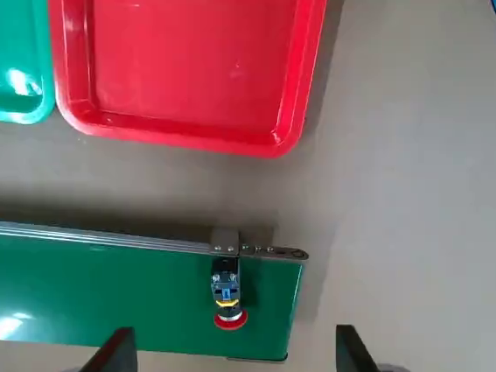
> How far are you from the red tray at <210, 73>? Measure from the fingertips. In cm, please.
around 30.1 cm
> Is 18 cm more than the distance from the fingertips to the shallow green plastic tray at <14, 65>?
no
